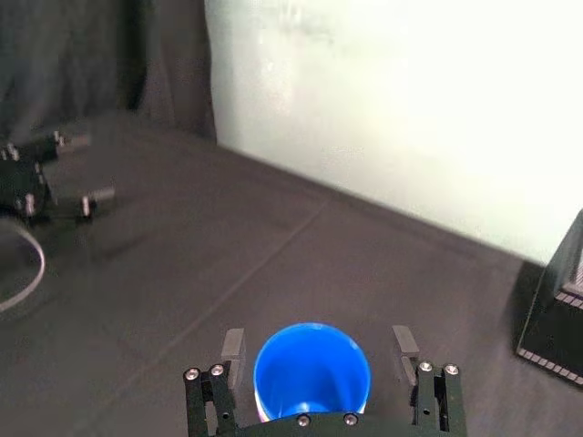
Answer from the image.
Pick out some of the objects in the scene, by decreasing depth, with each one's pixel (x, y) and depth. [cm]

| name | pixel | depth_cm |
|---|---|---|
| black box | [551, 338] | 28.8 |
| blue cup | [303, 367] | 25.1 |

